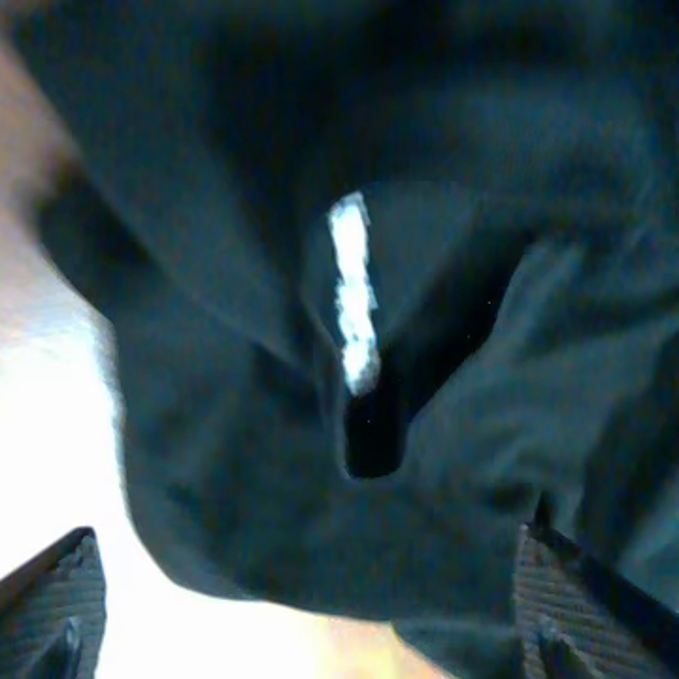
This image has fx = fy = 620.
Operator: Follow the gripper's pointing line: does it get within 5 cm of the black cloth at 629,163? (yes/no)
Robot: No.
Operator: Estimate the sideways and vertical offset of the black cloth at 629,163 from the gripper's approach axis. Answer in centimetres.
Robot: Right 7.0 cm, then up 4.8 cm.
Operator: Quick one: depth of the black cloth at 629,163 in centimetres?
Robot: 13.4 cm.
